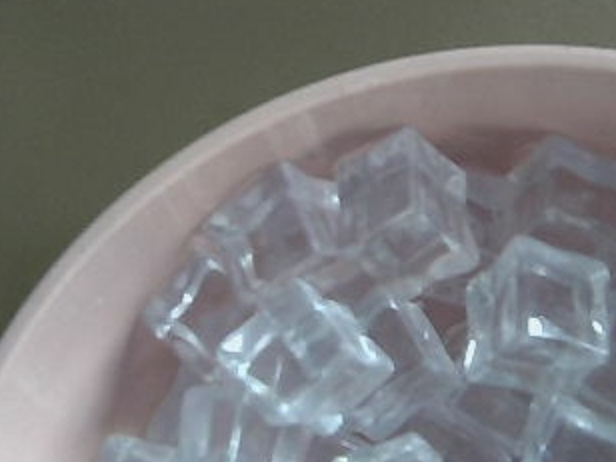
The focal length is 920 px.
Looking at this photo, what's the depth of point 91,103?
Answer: ~25.1 centimeters.
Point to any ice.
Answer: 535,313
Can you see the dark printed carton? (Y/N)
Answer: N.
